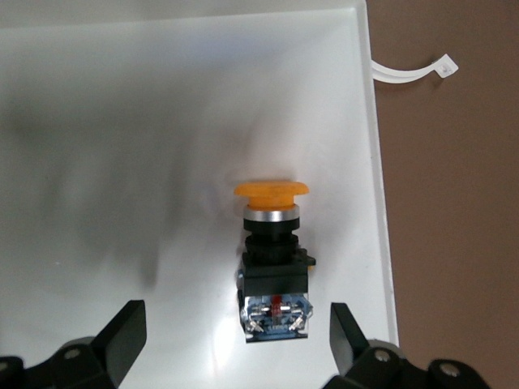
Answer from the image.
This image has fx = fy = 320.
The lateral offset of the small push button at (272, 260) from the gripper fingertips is 0.016 m right.
